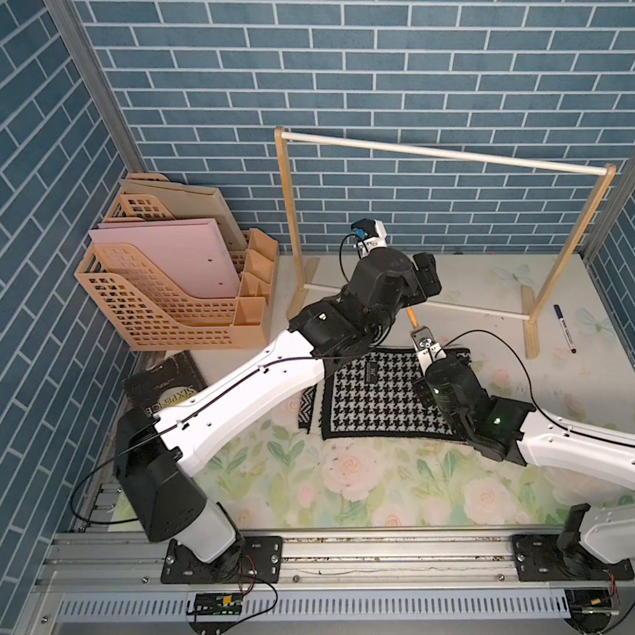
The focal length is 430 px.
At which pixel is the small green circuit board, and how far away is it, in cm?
(205, 603), 73.3 cm
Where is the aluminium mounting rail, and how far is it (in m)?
(383, 583), 0.740 m
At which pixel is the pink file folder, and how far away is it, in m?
(190, 258), 0.929 m
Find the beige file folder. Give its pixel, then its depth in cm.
(187, 202), 96.6 cm
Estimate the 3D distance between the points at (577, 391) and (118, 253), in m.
1.046
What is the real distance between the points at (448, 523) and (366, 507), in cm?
15.6
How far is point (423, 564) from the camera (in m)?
0.763
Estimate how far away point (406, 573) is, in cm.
74.5
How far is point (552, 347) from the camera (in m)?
1.041
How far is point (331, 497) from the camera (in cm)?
82.7
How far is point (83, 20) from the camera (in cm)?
80.3
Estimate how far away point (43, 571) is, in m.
0.747
